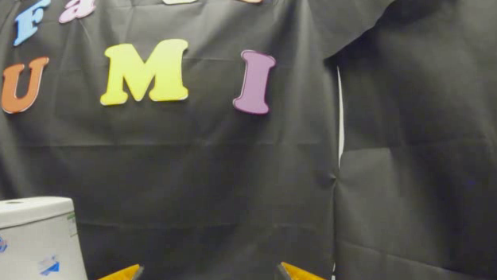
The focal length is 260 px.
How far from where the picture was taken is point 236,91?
1.048m

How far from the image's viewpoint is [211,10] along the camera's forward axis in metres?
1.064

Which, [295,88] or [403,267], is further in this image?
[295,88]

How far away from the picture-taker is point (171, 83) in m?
0.998

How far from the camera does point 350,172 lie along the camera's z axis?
0.853 metres

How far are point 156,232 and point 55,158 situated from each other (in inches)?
24.05

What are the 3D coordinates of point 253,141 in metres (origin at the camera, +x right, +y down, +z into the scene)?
(0.023, 0.009, 1.050)

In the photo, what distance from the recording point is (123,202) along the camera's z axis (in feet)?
3.152

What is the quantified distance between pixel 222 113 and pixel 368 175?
61.6cm

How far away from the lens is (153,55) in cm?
99.8

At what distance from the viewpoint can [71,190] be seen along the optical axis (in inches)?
36.19

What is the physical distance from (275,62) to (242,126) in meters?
0.354

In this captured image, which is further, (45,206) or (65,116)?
(65,116)

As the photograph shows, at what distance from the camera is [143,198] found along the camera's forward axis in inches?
38.32

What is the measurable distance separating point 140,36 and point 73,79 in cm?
38.0

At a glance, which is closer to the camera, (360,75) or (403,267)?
(403,267)

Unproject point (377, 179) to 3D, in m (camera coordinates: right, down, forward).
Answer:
(0.414, 0.129, 0.733)
